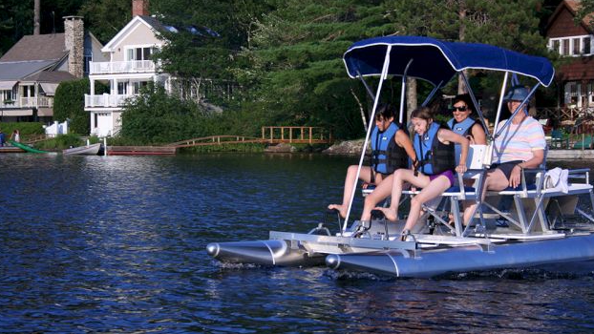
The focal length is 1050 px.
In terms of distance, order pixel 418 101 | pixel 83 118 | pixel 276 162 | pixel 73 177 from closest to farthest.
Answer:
1. pixel 73 177
2. pixel 276 162
3. pixel 418 101
4. pixel 83 118

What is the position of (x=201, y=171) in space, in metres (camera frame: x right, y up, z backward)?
(-3.83, -0.17, -41.91)

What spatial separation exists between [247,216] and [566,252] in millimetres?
10073

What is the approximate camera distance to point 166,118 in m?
67.2

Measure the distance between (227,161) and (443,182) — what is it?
117 feet

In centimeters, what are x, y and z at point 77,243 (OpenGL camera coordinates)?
(-396, -139, -1899)

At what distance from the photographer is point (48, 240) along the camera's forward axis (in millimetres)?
19585

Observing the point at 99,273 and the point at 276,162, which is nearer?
the point at 99,273

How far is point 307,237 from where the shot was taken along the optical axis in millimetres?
14725

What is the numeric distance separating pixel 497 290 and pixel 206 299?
384cm

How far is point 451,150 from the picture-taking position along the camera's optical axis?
14645 mm

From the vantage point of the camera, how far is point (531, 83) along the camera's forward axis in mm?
47578

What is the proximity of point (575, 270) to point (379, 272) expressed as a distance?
11.0ft

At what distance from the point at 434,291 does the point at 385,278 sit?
0.88 meters

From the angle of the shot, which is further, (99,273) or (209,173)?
(209,173)

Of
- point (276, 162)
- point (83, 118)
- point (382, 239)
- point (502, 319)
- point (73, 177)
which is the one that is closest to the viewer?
point (502, 319)

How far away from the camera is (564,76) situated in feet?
199

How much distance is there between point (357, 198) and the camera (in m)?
28.6

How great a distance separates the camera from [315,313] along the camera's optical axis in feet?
41.1

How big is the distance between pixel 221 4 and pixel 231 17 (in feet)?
4.10

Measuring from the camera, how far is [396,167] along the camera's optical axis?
1515 centimetres

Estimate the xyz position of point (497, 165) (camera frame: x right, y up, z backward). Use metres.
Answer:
(2.95, 0.02, -15.46)
